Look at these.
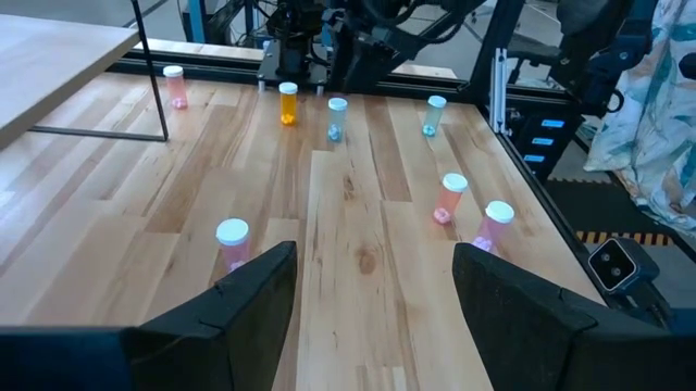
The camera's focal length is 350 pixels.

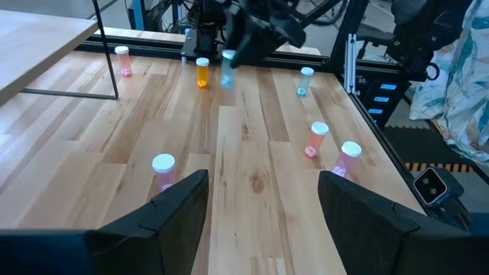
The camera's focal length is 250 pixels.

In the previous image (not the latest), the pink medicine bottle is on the right.
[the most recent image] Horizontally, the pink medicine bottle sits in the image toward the left.
